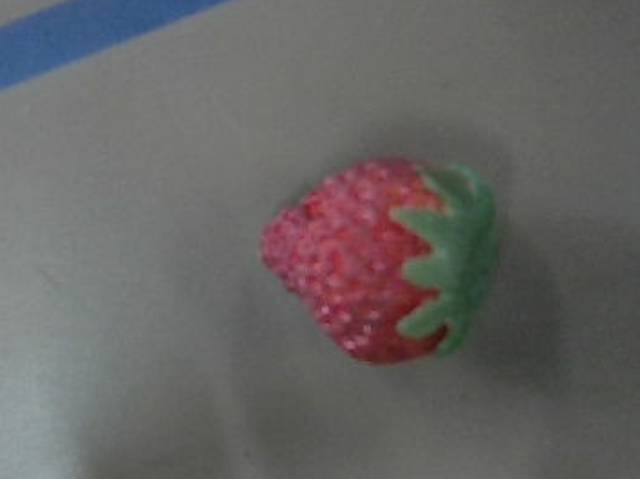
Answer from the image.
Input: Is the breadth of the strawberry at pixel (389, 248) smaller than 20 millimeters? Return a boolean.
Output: False
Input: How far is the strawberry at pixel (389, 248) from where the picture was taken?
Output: The strawberry at pixel (389, 248) appears at a camera distance of 4.7 inches.
